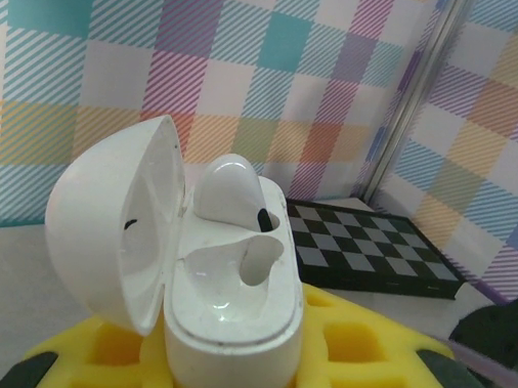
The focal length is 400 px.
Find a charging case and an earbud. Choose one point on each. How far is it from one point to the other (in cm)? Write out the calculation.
Charging case: pixel (131, 249), depth ≈ 6.1 cm
Earbud: pixel (229, 196), depth ≈ 7.4 cm
Difference in the image plane ≈ 1.6 cm
Depth difference = 7.4 − 6.1 = 1.3 cm
Distance = √(difference in the image plane² + depth difference²) = √(1.6² + 1.3²) = 2.1 cm
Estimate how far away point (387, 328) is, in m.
0.066
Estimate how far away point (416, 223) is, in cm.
89.4
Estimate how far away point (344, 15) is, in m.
0.692
